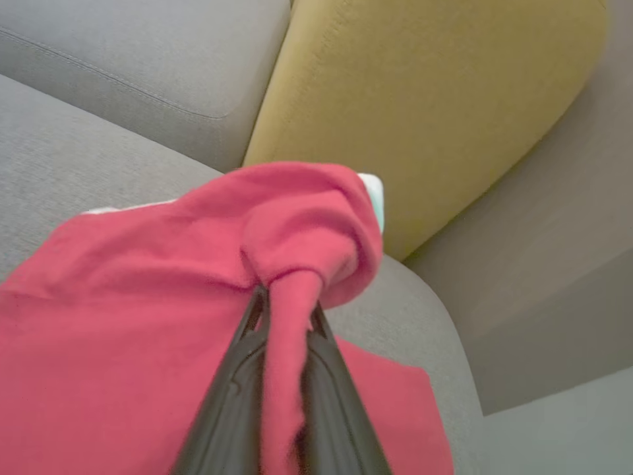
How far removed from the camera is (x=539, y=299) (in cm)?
37.7

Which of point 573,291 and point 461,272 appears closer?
point 573,291

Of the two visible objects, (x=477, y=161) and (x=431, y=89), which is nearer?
(x=431, y=89)

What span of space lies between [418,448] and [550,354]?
0.328 meters

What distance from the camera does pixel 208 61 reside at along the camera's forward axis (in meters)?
0.544

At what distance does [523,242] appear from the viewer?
41.8 centimetres

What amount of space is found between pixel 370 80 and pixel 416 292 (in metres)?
0.251

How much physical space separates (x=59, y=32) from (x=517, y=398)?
2.857 feet

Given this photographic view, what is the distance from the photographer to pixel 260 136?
0.473 m

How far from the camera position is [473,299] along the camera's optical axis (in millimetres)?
448

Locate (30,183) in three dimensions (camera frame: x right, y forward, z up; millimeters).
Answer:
(-201, 207, 39)

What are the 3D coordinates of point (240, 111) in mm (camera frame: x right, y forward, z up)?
(-126, 541, 208)

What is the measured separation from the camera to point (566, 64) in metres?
0.361

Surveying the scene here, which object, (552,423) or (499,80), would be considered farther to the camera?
(552,423)

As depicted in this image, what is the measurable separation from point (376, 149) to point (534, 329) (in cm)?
28.6

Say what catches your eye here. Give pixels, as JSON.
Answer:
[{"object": "garment", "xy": [174, 317]}]

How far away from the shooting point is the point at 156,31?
503 mm

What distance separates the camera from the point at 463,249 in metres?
0.491
